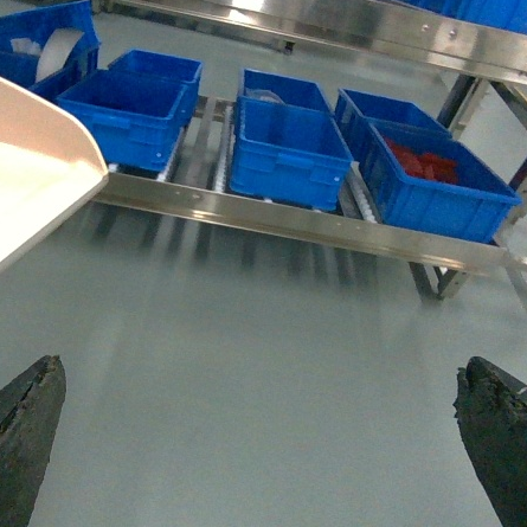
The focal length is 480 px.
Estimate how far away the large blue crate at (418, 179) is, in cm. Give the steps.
Real span ≈ 49.6 cm
Edges: (360, 167), (520, 202)
Apparent span = √((520 − 360)² + (202 − 167)²) = 164 px
Distance = focal length × real span ÷ apparent span = 480 × 49.6 ÷ 164 = 145.2 cm
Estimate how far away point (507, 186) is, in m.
1.350
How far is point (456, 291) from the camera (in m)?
1.699
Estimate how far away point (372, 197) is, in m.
1.517
